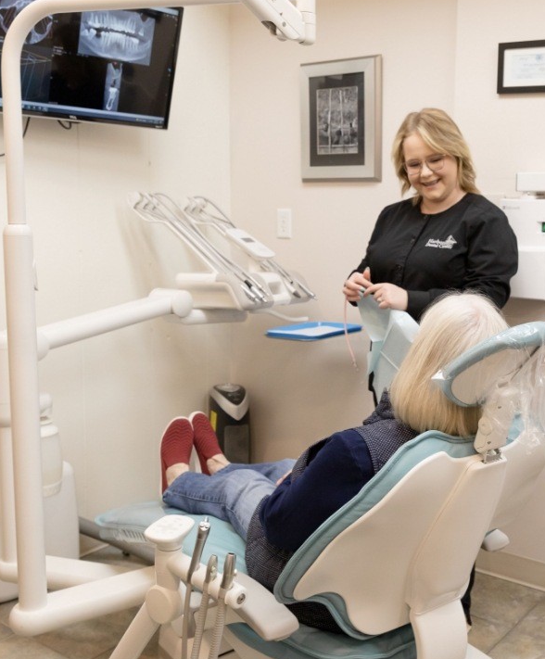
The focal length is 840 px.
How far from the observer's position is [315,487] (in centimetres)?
160

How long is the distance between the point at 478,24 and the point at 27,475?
6.45 feet

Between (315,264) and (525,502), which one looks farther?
(315,264)

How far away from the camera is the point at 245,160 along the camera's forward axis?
3471mm

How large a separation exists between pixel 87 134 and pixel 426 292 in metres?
1.32

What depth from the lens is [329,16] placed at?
312cm

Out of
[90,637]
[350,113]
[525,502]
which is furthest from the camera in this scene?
[350,113]

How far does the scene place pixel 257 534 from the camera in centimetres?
187

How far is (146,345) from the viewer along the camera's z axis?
10.5 feet

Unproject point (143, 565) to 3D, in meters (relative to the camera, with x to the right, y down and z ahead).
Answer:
(-0.45, 0.82, 2.91)

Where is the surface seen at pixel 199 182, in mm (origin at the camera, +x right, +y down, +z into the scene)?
(-294, -597, 3388)

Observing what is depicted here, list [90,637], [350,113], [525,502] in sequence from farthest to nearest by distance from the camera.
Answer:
[350,113] → [90,637] → [525,502]

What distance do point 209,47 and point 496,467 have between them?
7.66 ft

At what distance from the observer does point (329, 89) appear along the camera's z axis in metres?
3.14

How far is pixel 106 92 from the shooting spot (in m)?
2.76

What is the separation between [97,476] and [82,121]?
1272 millimetres

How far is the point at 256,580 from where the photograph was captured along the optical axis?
179cm

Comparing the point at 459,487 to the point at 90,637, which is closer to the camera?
the point at 459,487

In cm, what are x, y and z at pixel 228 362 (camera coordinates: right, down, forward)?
(-19, 14, 362)

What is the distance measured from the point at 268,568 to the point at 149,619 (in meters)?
0.27

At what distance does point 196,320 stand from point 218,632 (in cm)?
143

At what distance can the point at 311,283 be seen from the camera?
3333mm

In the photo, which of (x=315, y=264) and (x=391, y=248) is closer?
(x=391, y=248)
